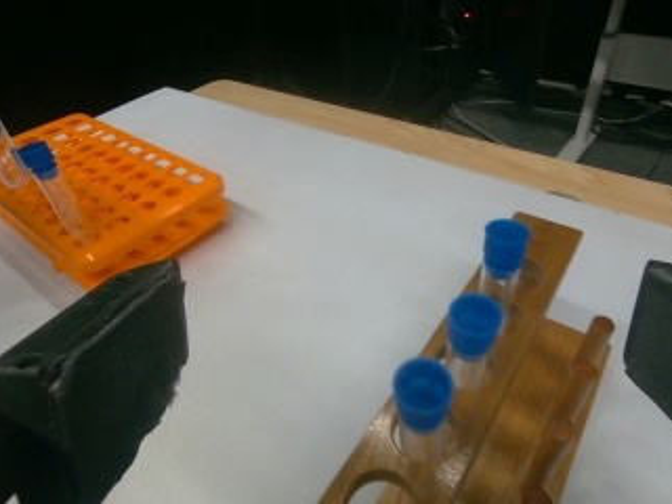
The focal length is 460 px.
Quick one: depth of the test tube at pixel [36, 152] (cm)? Looks like 26.2 centimetres.
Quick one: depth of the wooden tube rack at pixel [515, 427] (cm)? Looks like 22.6 centimetres.
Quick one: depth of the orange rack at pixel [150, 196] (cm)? Looks like 34.8 centimetres.
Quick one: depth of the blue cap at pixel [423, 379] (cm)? Looks like 12.8 centimetres.
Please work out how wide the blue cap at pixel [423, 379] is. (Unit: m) Roughly 0.015 metres.
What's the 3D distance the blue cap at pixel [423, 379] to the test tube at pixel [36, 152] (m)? Estimated: 0.262 metres.
